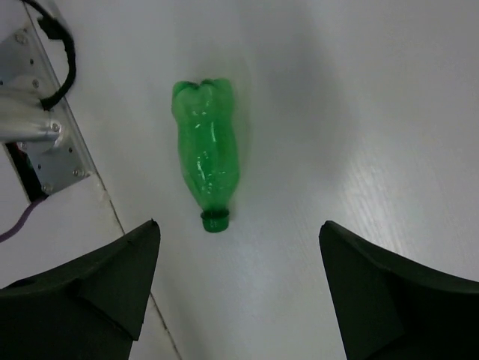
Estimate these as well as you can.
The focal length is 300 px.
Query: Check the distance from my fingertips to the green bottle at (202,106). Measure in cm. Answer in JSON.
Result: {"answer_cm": 16.5}
